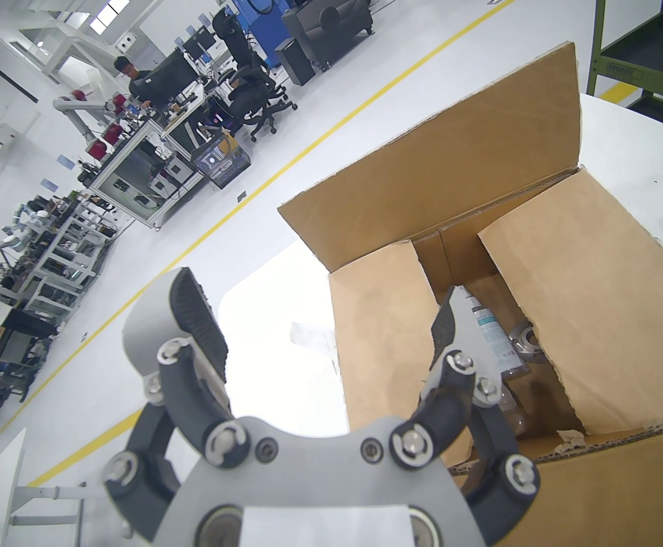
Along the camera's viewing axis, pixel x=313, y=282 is 55 cm out.
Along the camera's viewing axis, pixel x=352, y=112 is 225 cm out.
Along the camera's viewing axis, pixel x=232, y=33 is 260 cm out.
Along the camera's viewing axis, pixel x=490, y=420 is 7 cm out.
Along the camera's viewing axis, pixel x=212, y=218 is 266 cm out.
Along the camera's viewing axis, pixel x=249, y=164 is 286 cm out.
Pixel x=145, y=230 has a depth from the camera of 376 cm.
